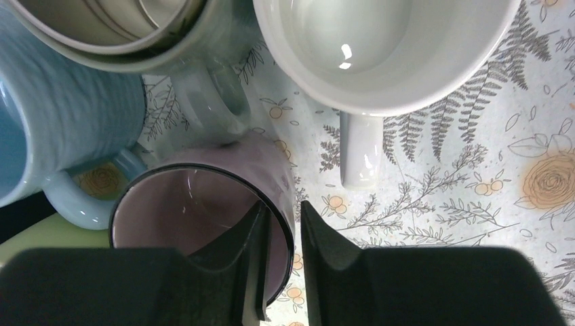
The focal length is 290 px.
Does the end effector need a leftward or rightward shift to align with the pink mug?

Left, I think.

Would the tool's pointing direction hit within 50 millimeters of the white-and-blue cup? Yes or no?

No

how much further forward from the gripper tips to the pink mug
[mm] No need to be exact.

The pink mug is 36 millimeters ahead.

